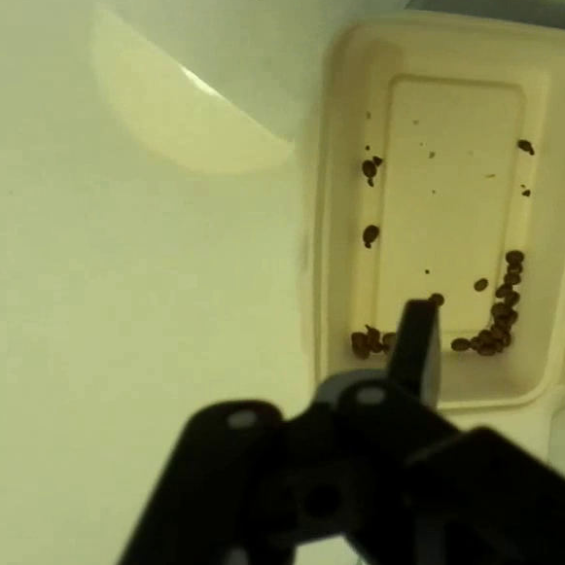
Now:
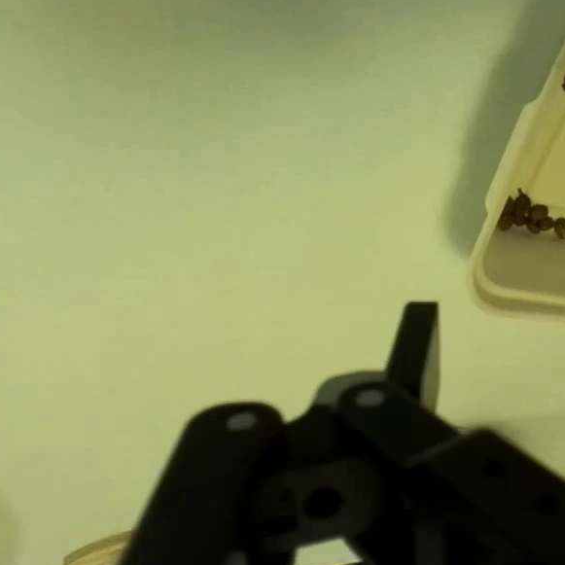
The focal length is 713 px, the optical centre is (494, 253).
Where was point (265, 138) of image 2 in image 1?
[153, 335]
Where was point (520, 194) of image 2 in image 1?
[369, 329]
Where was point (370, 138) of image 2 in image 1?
[230, 317]
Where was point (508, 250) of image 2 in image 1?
hidden
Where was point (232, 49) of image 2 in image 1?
[110, 284]
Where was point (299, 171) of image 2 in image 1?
[185, 352]
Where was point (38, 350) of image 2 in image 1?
[41, 515]
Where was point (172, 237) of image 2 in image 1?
[110, 417]
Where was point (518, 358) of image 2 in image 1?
hidden
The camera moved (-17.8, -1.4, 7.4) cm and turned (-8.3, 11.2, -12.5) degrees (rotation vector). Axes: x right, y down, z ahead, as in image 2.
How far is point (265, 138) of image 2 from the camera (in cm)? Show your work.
Same point in image 1: (153, 335)
Lens distortion: small
With the camera's turn undone = (153, 335) rotated by (8.3, -11.2, 12.5) degrees = (-38, 134)
Disparity in x = -38 − 265 = -303 px
Pixels from centre = -38 − 494 = -532 px
Depth = (focal length × move right − pixels from centre × move ahead) ÷ disparity = (713 × (-17.8) − (-532) × 7.4) ÷ (-303) = (-12691.4 − (-3936.8)) ÷ (-303) = -8754.6 ÷ (-303) = 28.9 cm
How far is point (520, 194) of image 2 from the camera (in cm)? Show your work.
Same point in image 1: (369, 329)
Lens distortion: small
With the camera's turn undone = (369, 329) rotated by (8.3, -11.2, 12.5) degrees = (217, 181)
Disparity in x = 217 − 520 = -303 px
Pixels from centre = 217 − 494 = -277 px
Depth = (focal length × move right − pixels from centre × move ahead) ÷ disparity = (713 × (-17.8) − (-277) × 7.4) ÷ (-303) = (-12691.4 − (-2049.8)) ÷ (-303) = -10641.6 ÷ (-303) = 35.1 cm
